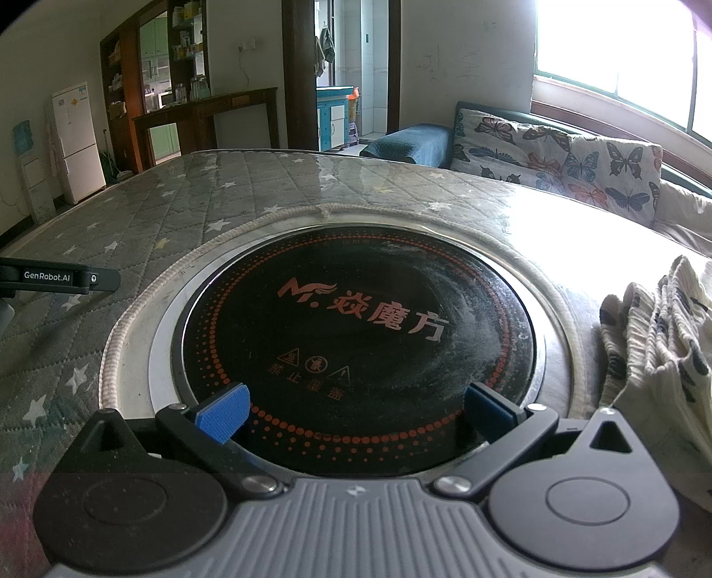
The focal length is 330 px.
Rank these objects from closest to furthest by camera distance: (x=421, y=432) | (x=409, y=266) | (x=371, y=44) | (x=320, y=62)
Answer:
1. (x=421, y=432)
2. (x=409, y=266)
3. (x=320, y=62)
4. (x=371, y=44)

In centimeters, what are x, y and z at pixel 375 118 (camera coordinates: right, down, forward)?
(22.6, -226.6, 363.7)

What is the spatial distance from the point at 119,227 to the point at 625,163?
1.925 meters

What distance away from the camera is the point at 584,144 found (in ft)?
3.982

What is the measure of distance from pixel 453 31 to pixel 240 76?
5.352 ft

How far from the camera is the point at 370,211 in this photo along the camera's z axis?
13.03 inches

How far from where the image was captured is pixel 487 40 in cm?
132.3

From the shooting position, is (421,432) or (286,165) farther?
(286,165)

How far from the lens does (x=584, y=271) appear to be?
0.264m

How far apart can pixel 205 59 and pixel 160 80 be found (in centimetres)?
223.6

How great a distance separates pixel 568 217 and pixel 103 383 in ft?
1.671

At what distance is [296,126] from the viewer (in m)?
2.167

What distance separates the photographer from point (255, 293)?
22.8cm

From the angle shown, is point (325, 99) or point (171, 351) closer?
point (171, 351)

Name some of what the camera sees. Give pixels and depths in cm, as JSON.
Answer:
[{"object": "butterfly-print sofa", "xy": [561, 160], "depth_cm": 129.6}, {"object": "black round cooktop", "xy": [356, 320], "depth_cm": 20.8}]

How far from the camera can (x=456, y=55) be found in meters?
1.451

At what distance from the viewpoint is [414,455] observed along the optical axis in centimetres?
13.6

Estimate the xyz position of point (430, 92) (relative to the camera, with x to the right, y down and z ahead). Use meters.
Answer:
(0.432, -1.245, 1.644)
